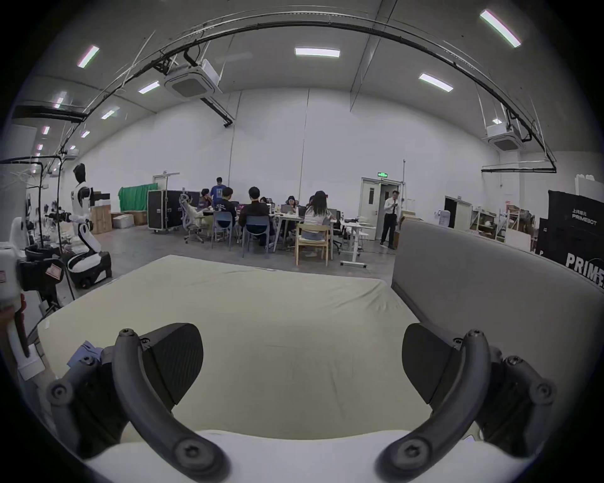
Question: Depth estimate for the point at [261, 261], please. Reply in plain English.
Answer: In camera coordinates, the point at [261, 261] has a depth of 9.9 ft.

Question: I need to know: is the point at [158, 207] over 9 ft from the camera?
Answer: Yes.

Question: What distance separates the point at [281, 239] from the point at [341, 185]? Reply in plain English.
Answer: The Euclidean distance from the point at [281, 239] to the point at [341, 185] measures 9.2 ft.

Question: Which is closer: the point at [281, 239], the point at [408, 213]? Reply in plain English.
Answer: Weighing the point at [281, 239] against the point at [408, 213] for camera distance, the nearer is the point at [281, 239].

